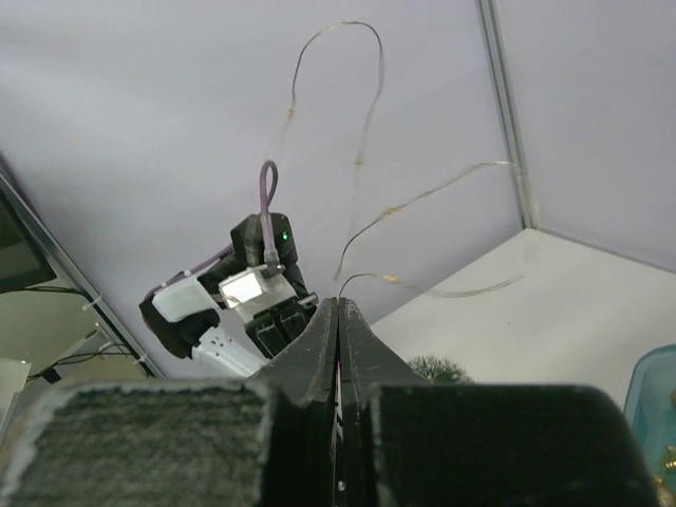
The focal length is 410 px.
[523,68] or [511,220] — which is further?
[511,220]

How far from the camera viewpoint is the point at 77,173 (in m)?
0.75

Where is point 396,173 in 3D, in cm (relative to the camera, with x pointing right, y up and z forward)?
(12.9, 19.8, 99.3)

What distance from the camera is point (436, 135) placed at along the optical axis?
39.35 inches

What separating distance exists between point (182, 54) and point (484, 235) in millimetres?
852

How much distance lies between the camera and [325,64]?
33.66 inches

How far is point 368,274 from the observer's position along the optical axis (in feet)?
3.45

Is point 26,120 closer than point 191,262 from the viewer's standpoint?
Yes

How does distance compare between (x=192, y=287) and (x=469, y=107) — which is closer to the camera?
(x=192, y=287)

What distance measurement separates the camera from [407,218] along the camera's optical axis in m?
1.04

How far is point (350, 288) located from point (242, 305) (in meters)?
0.65

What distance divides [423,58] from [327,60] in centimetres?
22.7

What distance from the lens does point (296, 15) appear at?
806 millimetres

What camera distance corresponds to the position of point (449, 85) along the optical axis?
968mm

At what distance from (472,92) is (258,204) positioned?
58.2 centimetres

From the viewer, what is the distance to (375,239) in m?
1.03

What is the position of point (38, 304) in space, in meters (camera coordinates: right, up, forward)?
(-0.568, -0.091, 0.762)

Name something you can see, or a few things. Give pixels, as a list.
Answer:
- treetop (438, 369)
